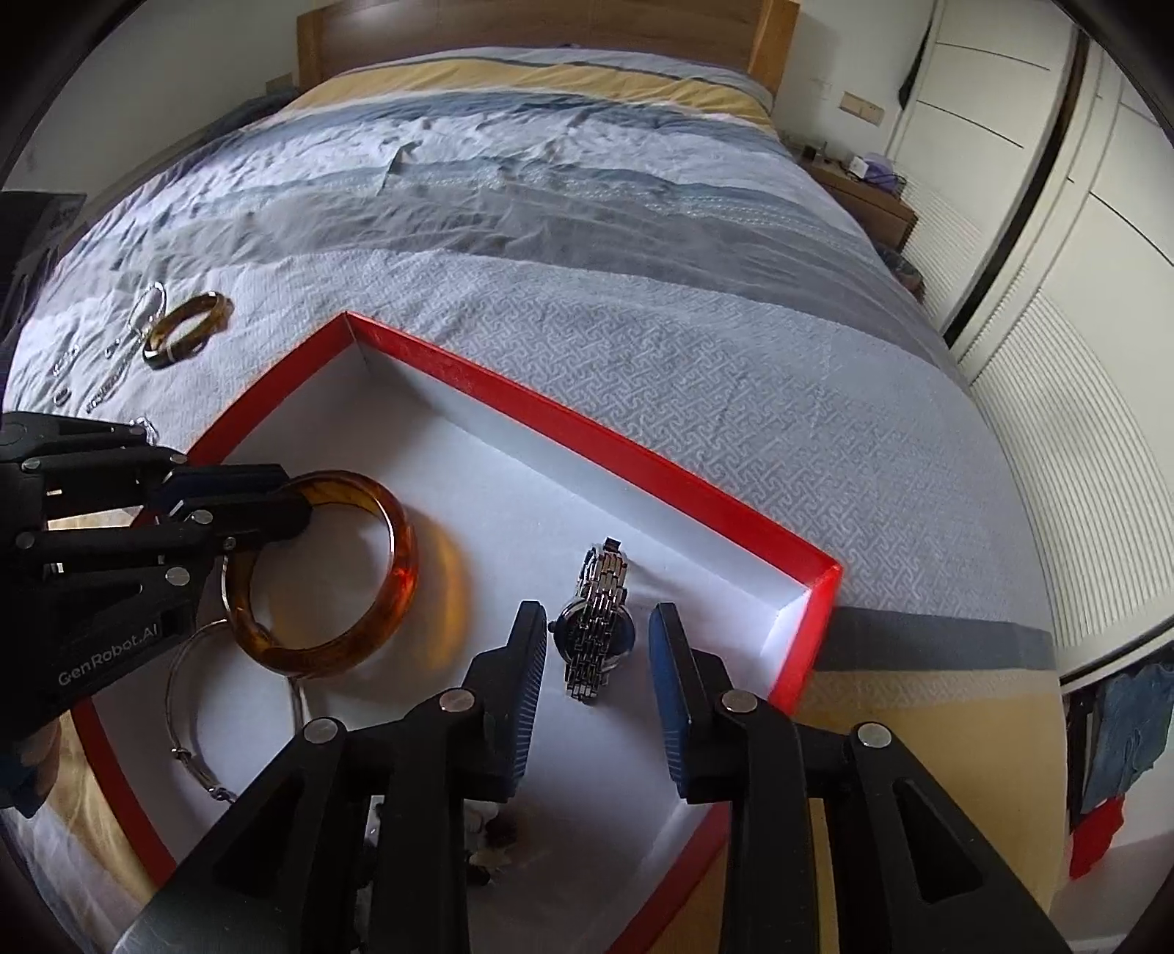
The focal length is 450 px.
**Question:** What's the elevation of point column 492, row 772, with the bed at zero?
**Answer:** Its height is 2.0 inches.

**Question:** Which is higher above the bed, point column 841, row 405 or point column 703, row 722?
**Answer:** It's point column 703, row 722.

